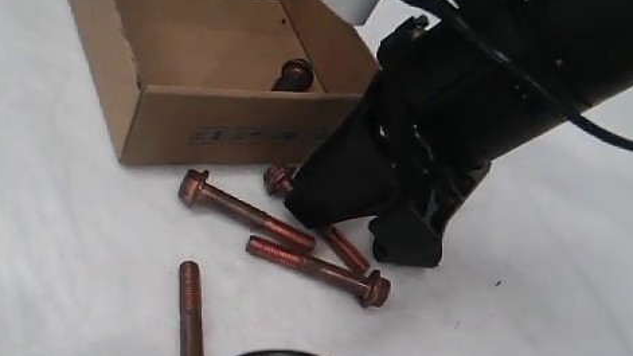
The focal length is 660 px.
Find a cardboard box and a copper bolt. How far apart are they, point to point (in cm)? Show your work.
Cardboard box: at (188, 26), depth ≈ 40.3 cm
Copper bolt: at (371, 290), depth ≈ 32.7 cm
Offset in the image plane ≈ 18.4 cm
Depth offset = 40.3 - 32.7 = 7.6 cm
Total distance = √(offset in the image plane² + depth offset²) = √(18.4² + 7.6²) = 19.9 cm
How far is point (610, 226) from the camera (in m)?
0.457
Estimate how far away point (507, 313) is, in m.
0.370
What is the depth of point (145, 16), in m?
0.392
